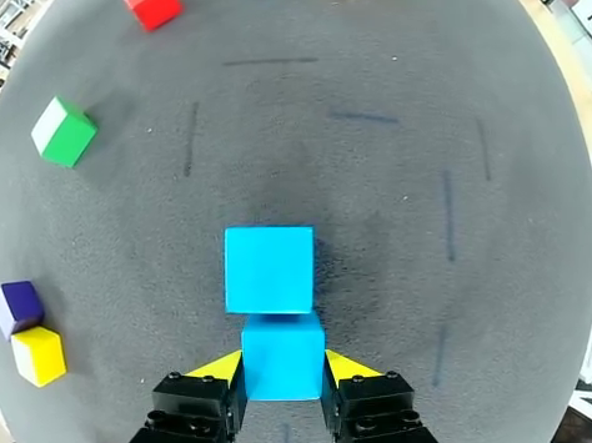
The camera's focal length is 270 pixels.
depth of the blue cube @ column 266, row 260
(Unit: inches) Format: JSON
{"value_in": 3.4}
Would you mind estimating how wide the blue cube @ column 266, row 260 is, in inches? Format: JSON
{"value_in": 1.2}
